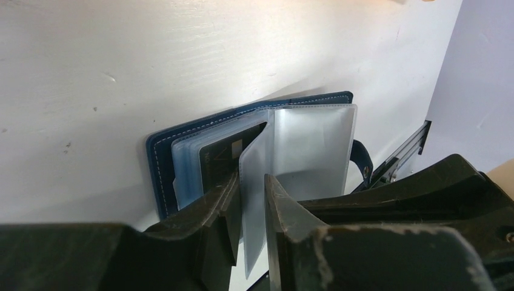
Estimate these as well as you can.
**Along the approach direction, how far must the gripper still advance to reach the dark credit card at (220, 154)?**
0.7 cm from the fingertips.

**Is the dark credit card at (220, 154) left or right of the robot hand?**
I'd say left.

